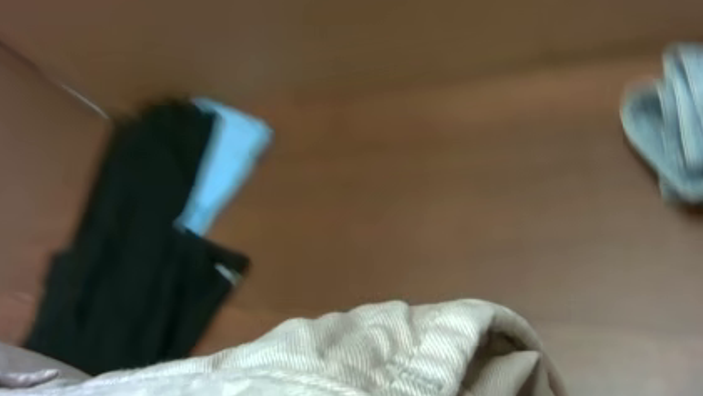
Prompt: i need the depth for the spot at x=187, y=281
Response: Around 802 millimetres

Prompt: i need the depth for the spot at x=137, y=39
Response: Around 880 millimetres

Prompt: i need the depth for the spot at x=364, y=92
Response: Around 880 millimetres

Prompt: i need the depth for the spot at x=658, y=0
Response: Around 613 millimetres

Prompt: i need the depth for the spot at x=237, y=343
Response: Around 728 millimetres

Prompt: i need the depth for the spot at x=144, y=132
Response: Around 1005 millimetres

Prompt: Report the depth value at the spot at x=611, y=176.
Response: Around 619 millimetres

Prompt: How long would a straight line from the spot at x=611, y=176 to the spot at x=364, y=92 be?
Response: Around 413 millimetres

